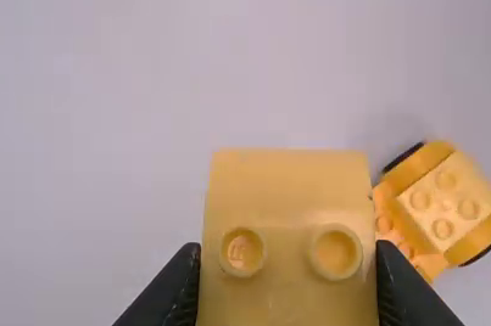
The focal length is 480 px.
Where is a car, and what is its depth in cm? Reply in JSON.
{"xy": [446, 203], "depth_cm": 21.9}
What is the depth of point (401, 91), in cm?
28.0
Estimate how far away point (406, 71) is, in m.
0.284
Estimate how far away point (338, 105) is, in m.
0.276
